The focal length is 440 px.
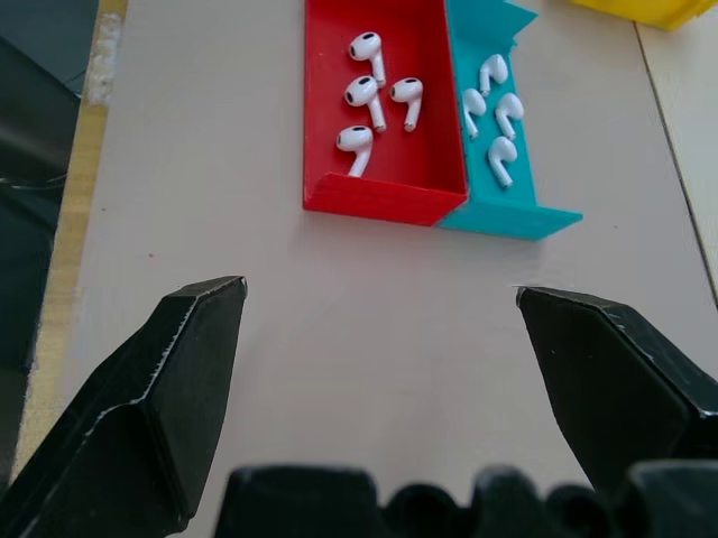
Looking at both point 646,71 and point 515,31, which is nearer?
point 515,31

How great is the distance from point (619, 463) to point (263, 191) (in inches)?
6.92

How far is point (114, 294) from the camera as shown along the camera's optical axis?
0.172 metres

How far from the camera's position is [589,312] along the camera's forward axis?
0.076 meters

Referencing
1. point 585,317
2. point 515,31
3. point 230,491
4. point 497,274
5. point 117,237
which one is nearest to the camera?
point 230,491

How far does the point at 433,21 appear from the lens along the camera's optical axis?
10.15 inches

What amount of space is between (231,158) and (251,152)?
1.0 cm

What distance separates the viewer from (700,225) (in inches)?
12.70

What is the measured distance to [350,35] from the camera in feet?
0.845

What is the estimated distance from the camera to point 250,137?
0.215 m

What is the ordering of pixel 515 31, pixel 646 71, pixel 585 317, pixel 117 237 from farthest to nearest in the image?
pixel 646 71 > pixel 515 31 > pixel 117 237 > pixel 585 317

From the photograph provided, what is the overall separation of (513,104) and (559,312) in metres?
0.226

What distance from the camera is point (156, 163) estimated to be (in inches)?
7.68

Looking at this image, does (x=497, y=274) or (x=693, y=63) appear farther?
(x=693, y=63)

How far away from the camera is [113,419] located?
0.056 m

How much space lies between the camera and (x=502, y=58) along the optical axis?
0.281 meters

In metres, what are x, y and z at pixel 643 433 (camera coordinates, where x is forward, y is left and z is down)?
(0.065, -0.043, 0.024)

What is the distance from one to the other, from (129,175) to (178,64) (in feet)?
0.216

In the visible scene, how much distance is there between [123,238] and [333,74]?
14.1 cm

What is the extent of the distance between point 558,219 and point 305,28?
0.575 ft

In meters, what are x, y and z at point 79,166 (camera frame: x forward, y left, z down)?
(0.185, 0.115, -0.043)

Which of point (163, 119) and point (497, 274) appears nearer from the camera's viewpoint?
point (163, 119)

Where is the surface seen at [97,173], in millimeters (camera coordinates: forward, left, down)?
(185, 108, -40)
